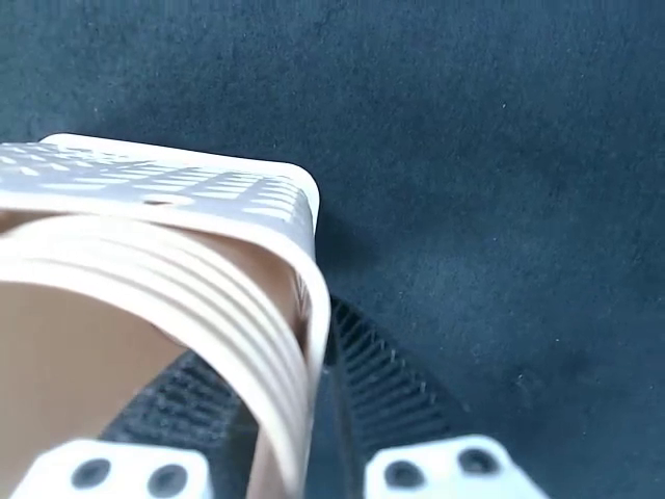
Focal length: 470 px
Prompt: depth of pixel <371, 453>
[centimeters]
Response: roughly 8.1 centimeters

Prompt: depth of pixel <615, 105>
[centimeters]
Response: roughly 26.0 centimeters

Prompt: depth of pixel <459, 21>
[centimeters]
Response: roughly 24.6 centimeters

